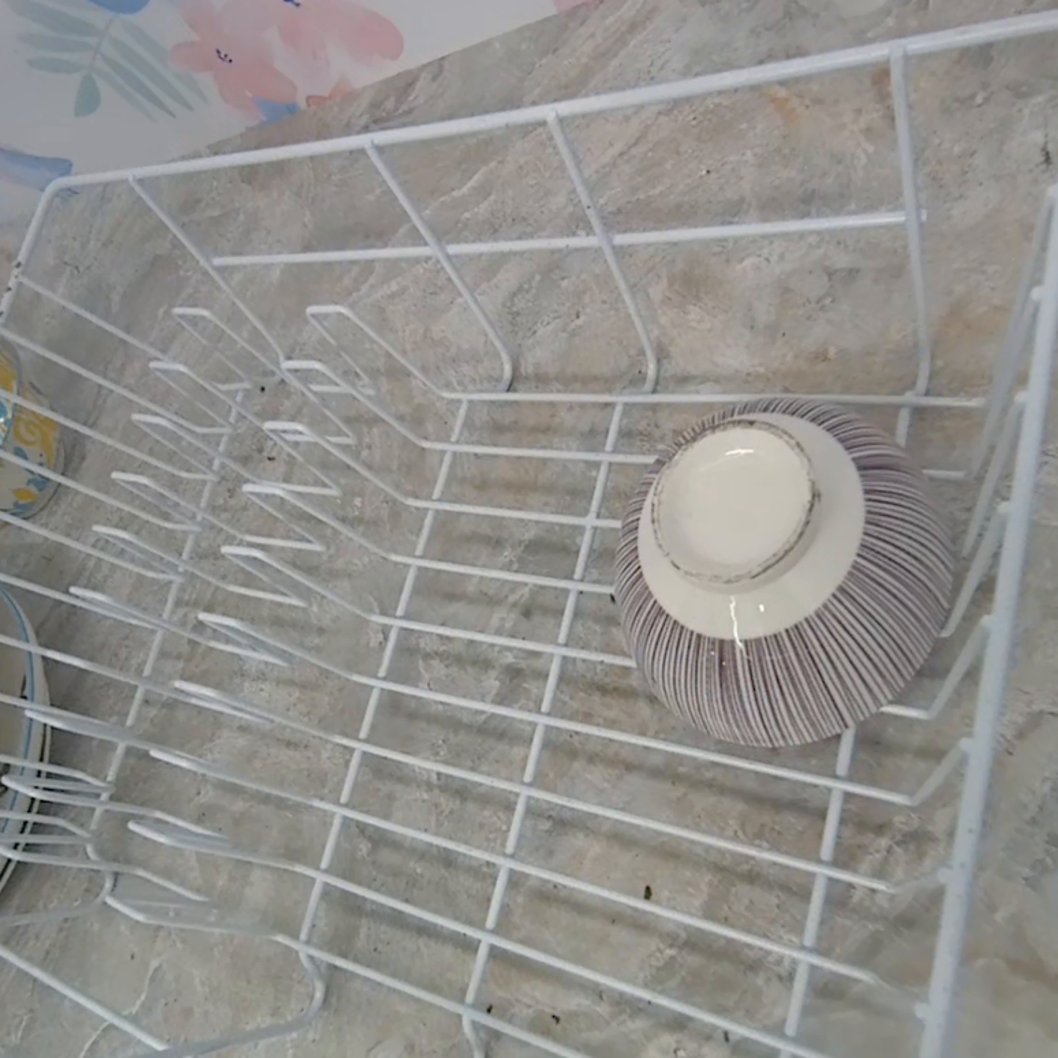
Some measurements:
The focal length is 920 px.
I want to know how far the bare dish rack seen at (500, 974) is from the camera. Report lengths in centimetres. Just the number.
34.9
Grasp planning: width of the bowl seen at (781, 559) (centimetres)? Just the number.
10.3
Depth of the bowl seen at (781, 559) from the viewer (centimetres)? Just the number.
25.7
